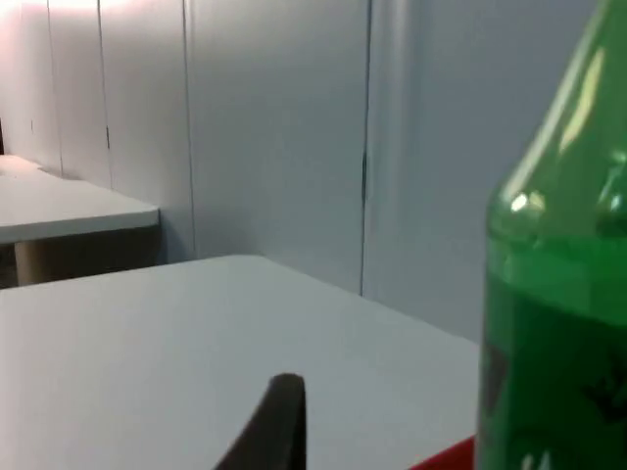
Between the surface at (76,41) and the surface at (230,92), which is nearer the lens?
The surface at (230,92) is the nearer one.
Judging by depth only, is the surface at (371,446) nearer to the viewer than the surface at (19,351)? Answer yes or no.
Yes.
Could you check which is nearer to the camera, the surface at (521,140) or the surface at (271,37)?
The surface at (521,140) is the nearer one.
How far does the surface at (76,41) sit from the surface at (289,271)?
84.9 cm or so.
Quick one: depth of the surface at (289,271)?
Close to 64.7 cm.
